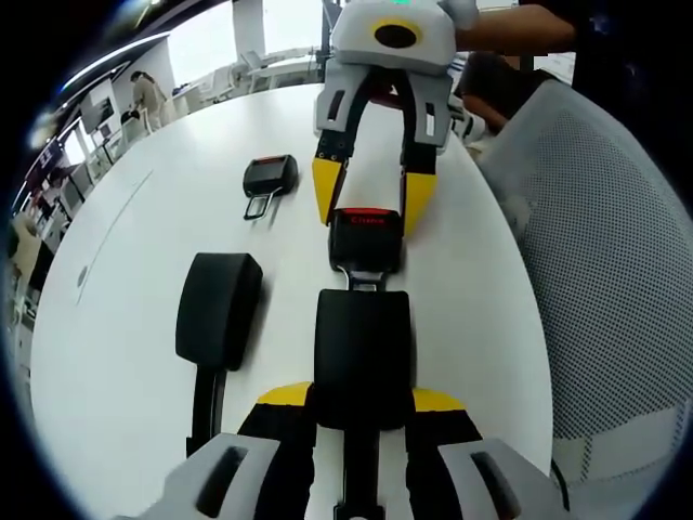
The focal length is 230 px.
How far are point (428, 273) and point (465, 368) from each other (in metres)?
0.075

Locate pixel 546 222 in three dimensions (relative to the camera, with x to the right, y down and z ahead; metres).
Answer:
(0.187, -0.053, 0.166)

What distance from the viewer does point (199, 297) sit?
121 mm

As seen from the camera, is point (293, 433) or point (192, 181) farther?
point (192, 181)

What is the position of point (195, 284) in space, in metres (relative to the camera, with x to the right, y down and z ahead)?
(-0.107, 0.005, 0.125)

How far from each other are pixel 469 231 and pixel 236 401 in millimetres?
230

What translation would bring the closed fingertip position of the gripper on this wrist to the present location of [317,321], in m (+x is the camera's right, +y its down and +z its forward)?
(-0.024, -0.035, 0.002)

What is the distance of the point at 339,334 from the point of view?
108 mm

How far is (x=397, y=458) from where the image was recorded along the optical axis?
0.344 feet

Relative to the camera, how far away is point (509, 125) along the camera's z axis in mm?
201

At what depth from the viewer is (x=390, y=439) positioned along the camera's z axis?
0.111 meters

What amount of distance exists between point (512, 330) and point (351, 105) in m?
0.210

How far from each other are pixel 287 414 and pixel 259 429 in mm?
14

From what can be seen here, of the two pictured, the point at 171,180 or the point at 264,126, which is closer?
the point at 171,180

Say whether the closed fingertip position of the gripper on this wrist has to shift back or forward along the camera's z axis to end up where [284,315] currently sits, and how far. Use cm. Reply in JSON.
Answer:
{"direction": "forward", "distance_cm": 3.4}

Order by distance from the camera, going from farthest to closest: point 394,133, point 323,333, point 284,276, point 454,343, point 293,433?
point 394,133 > point 284,276 > point 454,343 > point 323,333 > point 293,433

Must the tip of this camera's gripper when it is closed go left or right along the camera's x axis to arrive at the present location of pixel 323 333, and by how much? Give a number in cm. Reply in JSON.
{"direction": "left", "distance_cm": 2.0}

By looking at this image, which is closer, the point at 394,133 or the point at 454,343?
the point at 454,343

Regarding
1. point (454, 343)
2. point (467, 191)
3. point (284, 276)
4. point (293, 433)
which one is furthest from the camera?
point (467, 191)

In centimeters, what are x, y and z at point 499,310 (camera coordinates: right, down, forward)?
(11.1, 2.6, 15.3)

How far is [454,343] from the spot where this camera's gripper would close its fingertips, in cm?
6.9

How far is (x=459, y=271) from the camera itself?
17.0cm

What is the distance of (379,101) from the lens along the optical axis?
164 mm

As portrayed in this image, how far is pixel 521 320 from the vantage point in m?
0.149

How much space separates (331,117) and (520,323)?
216mm

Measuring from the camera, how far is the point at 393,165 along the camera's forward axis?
0.236 m

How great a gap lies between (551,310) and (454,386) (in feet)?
0.426
